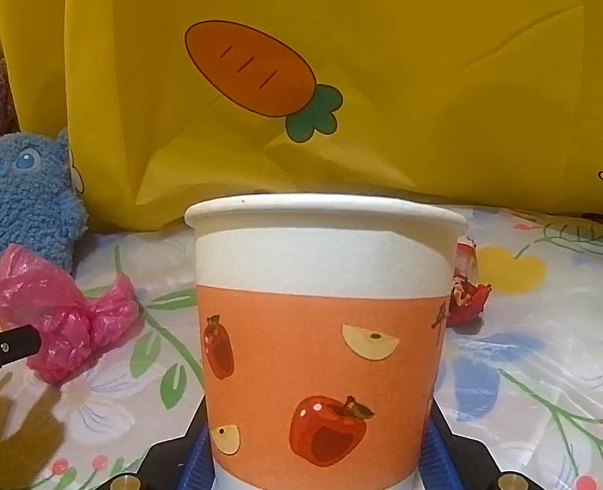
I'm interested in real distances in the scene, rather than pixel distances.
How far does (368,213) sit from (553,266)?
274 millimetres

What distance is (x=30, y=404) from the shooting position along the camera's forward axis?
220mm

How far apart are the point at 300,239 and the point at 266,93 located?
13.78 inches

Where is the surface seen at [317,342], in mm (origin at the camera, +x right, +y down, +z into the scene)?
(3, 18, 74)

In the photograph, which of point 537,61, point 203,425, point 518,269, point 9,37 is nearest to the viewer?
point 203,425

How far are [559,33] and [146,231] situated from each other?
1.285ft

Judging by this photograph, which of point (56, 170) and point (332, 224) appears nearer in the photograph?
point (332, 224)

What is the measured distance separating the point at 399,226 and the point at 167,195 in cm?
32.0

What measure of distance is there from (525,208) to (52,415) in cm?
41.0

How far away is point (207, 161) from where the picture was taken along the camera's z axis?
0.385 m

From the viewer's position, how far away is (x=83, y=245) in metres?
0.390

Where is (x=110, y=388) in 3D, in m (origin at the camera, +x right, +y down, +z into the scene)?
(-0.122, 0.087, 0.232)

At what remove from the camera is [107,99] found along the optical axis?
0.300 meters

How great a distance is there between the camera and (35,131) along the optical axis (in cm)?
40.0

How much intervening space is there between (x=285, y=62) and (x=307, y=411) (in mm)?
363

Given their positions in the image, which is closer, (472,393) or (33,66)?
(472,393)

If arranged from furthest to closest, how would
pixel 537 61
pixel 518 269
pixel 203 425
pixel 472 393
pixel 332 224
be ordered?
pixel 518 269
pixel 537 61
pixel 472 393
pixel 203 425
pixel 332 224

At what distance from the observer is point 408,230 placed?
76 mm

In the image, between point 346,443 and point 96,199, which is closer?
point 346,443

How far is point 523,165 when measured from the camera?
0.999 ft

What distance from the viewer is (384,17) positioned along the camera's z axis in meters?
0.301

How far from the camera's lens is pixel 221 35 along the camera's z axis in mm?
357

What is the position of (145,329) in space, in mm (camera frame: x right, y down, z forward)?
(-114, 58, 282)
